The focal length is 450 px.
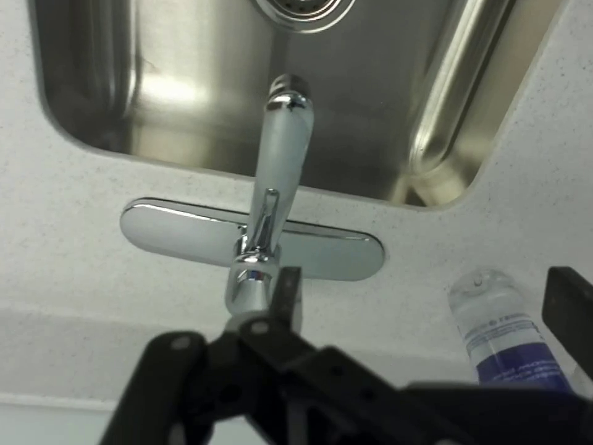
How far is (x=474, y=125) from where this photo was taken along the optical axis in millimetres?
476

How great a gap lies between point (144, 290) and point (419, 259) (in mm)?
294

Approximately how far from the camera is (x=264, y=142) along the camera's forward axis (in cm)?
24.7

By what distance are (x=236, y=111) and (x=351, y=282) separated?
0.775 feet

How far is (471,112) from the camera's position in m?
0.484

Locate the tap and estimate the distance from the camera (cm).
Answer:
[268, 217], 28.1 cm

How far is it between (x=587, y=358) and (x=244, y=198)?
33.6 centimetres

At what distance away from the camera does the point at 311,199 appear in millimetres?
426

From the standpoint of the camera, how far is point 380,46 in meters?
0.491

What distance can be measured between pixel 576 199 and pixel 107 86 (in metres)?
0.492

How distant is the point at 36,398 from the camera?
0.549 m

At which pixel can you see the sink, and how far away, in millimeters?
[362,124], 539 millimeters

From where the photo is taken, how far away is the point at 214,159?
44.9 centimetres

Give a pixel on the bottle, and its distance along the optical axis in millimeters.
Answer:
(486,303), 458 millimeters

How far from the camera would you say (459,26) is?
46.8 cm

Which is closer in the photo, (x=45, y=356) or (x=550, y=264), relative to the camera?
(x=550, y=264)

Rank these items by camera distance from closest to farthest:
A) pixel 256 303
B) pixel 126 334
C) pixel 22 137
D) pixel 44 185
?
pixel 256 303
pixel 22 137
pixel 44 185
pixel 126 334

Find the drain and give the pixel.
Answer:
(305, 14)

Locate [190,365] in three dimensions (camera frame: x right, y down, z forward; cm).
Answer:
(-2.3, 3.2, 10.2)

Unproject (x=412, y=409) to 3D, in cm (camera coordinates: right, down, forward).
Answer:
(2.0, 3.3, 7.7)

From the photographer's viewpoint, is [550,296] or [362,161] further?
[362,161]
